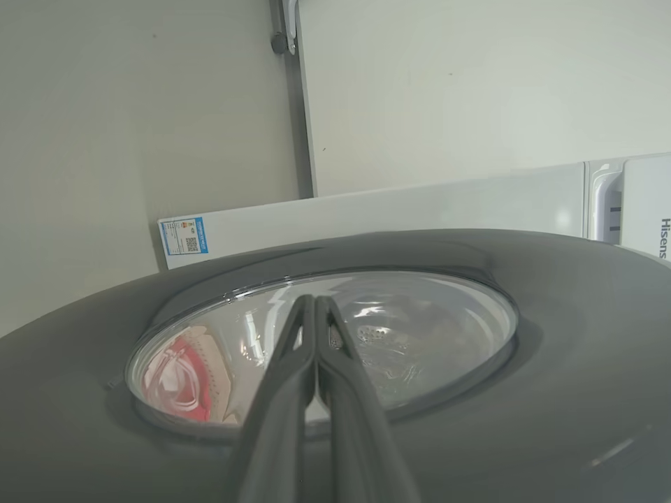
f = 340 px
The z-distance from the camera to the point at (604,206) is 41.2 cm.
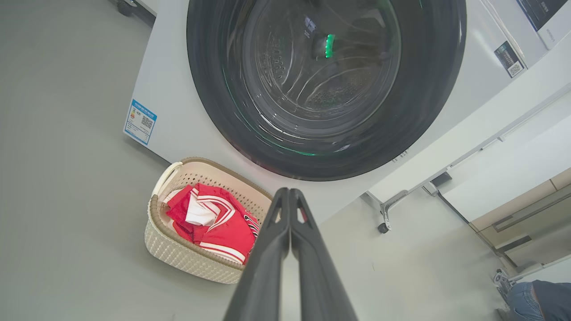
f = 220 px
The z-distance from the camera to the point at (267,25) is 42.8 cm.
